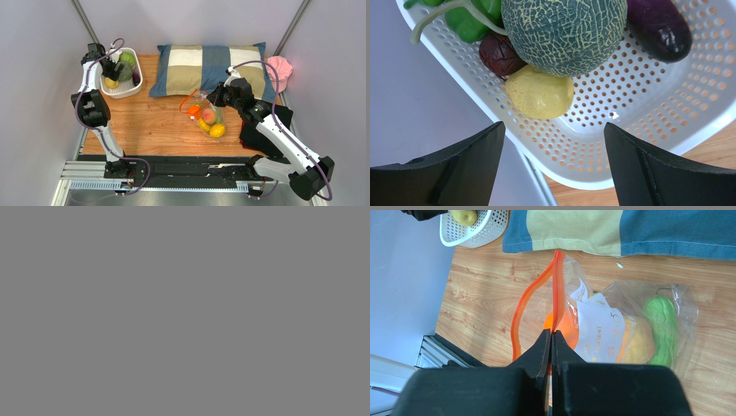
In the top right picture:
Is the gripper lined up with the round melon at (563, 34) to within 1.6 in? No
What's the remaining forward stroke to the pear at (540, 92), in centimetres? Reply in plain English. For the fingertips to be even with the pear at (540, 92), the arm must advance 6.2 cm.
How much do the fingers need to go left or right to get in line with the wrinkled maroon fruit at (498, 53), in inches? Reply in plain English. The side offset from the fingertips to the wrinkled maroon fruit at (498, 53) works out to 2.6 in left.
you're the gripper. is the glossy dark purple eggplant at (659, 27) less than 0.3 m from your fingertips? Yes
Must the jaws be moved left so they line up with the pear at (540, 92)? Yes
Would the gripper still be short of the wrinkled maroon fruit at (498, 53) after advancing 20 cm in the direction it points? No
